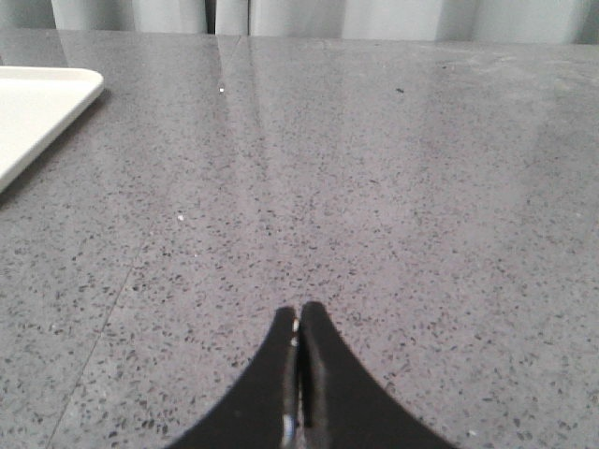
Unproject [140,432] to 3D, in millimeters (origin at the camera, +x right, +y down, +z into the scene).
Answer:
(-50, 70, 149)

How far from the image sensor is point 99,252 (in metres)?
0.223

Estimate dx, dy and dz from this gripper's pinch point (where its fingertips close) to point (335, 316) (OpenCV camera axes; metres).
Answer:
(0.013, 0.011, 0.076)

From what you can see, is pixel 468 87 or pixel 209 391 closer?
pixel 209 391

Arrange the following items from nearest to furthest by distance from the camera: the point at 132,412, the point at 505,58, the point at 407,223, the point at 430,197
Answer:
1. the point at 132,412
2. the point at 407,223
3. the point at 430,197
4. the point at 505,58

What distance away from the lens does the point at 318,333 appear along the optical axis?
0.095 metres

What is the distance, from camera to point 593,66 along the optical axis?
0.510m

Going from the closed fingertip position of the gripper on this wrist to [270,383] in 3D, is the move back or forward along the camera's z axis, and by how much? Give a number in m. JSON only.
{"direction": "back", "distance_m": 0.038}

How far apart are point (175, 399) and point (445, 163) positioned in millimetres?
229

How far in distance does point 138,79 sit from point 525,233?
35.7 centimetres

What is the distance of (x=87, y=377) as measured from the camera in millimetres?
166

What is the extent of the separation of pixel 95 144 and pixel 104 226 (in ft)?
0.338

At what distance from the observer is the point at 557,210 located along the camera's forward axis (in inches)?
10.44

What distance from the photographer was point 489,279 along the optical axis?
215 mm

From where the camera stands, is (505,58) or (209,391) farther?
(505,58)

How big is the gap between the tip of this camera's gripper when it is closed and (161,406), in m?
0.072

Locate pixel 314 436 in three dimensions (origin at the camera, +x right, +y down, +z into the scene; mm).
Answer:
(3, 36, 76)

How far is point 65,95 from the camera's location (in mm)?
383

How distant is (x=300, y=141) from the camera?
33.3 centimetres

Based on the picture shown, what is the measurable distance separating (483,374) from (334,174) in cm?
15.5

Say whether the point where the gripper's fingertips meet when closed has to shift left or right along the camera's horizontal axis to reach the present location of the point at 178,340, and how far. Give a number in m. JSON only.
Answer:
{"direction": "left", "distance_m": 0.049}

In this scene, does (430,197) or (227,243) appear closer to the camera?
(227,243)

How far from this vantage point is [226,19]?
0.579 meters

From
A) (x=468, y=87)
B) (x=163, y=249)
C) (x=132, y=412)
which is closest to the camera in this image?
(x=132, y=412)

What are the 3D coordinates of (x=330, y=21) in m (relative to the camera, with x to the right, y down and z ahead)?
(0.045, -0.252, 0.610)

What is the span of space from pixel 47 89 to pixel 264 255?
0.944 feet

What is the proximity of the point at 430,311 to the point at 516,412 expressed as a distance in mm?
50
